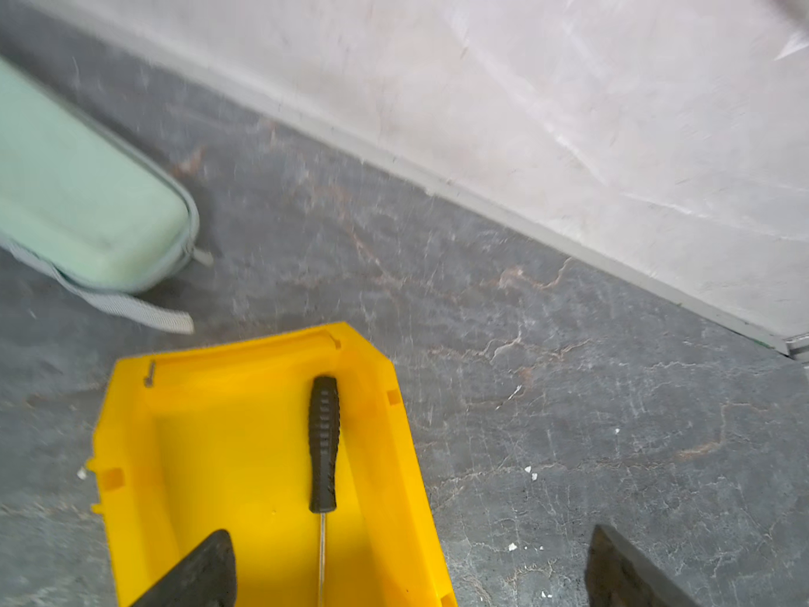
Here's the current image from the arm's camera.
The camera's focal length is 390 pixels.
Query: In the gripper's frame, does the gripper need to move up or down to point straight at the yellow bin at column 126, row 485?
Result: down
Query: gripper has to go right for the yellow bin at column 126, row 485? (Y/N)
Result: N.
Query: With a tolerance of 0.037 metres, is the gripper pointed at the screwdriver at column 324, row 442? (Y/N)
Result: N.
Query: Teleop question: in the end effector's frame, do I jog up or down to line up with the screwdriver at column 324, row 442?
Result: down
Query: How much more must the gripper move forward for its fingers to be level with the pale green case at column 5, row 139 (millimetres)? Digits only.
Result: 159
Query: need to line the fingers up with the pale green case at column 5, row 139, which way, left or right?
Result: left
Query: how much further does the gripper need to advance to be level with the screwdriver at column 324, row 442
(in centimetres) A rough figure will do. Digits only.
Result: 12
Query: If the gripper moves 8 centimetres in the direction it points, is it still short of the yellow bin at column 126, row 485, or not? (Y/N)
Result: N.
